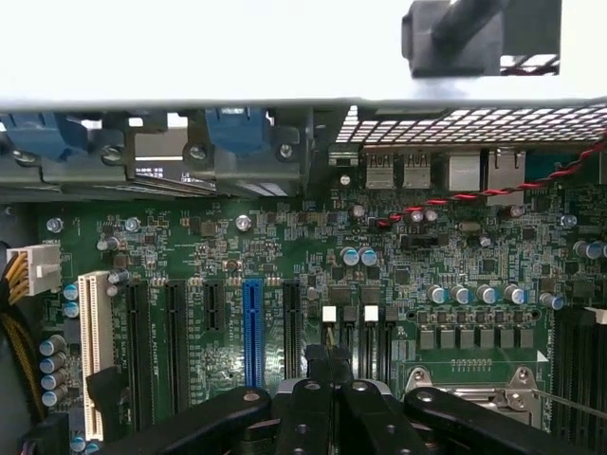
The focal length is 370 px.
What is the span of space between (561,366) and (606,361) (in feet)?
0.081

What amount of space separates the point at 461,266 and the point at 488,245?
19mm

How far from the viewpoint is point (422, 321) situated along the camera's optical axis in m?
0.198

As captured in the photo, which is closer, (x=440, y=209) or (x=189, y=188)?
(x=189, y=188)

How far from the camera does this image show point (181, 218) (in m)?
0.197

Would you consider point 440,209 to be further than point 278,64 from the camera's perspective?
Yes

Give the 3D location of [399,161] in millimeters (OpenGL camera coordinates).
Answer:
(48, 35, -183)

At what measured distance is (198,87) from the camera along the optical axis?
0.046 m

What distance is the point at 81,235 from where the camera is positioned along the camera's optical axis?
198mm

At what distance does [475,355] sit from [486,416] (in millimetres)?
124

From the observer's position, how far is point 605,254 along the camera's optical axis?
19.0cm

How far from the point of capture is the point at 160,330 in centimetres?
20.1

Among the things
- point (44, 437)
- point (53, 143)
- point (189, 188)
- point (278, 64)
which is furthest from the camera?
point (44, 437)

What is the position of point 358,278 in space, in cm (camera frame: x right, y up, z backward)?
(2.9, -2.4, -19.8)

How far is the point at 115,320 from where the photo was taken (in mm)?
200

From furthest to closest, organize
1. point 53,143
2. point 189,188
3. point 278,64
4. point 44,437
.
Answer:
point 44,437 → point 189,188 → point 53,143 → point 278,64

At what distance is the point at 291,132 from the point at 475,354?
174 millimetres

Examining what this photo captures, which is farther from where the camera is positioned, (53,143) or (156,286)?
(156,286)

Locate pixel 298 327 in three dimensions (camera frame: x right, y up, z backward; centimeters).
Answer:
(-0.2, -5.0, -19.5)

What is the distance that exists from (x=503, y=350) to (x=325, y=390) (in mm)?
140

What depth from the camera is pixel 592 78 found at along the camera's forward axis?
0.046 metres

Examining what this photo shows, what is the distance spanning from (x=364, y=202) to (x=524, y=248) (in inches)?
3.49

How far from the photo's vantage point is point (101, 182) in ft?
0.297
